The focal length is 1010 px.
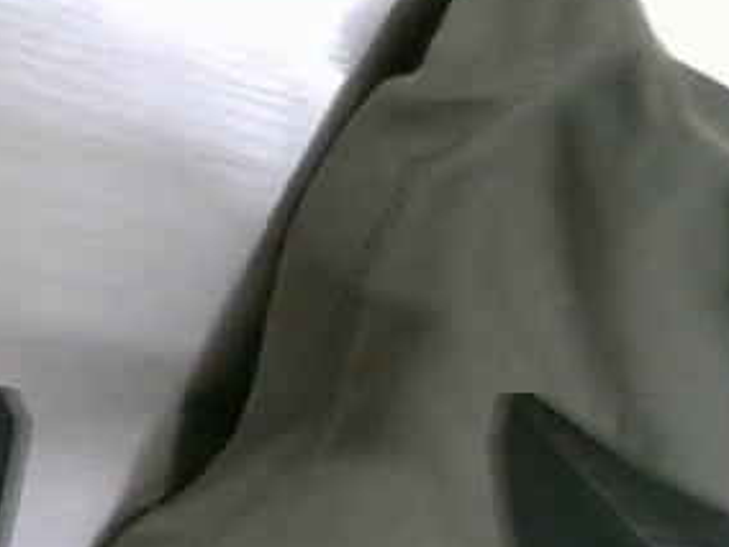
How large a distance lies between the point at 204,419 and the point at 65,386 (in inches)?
0.93

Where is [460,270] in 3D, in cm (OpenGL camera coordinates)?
(1.5, 0.0, -16.4)

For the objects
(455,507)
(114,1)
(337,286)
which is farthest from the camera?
(455,507)

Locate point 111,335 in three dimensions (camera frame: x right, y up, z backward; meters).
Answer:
(-0.039, -0.010, -0.154)

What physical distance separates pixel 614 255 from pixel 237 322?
0.205ft

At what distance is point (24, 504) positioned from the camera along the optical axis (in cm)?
17.0

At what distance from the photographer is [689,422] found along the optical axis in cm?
18.6

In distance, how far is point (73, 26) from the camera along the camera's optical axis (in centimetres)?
12.8

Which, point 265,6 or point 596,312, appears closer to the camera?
point 265,6

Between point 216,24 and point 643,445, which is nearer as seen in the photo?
point 216,24

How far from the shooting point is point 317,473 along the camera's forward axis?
0.579ft

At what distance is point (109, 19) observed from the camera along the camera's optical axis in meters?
0.129

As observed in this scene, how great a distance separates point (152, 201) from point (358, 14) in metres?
0.040

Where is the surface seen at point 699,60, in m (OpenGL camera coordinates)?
(0.053, 0.034, -0.165)

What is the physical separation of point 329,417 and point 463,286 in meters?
0.032

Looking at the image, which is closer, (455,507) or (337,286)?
(337,286)

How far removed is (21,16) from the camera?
0.126 metres

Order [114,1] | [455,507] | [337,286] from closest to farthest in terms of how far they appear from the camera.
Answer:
[114,1] < [337,286] < [455,507]

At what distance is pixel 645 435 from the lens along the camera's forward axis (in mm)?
187

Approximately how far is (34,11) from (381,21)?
1.87 inches

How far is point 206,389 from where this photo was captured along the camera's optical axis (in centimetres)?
16.4

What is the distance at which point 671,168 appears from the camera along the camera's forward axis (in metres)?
0.163

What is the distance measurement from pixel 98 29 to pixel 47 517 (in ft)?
0.283
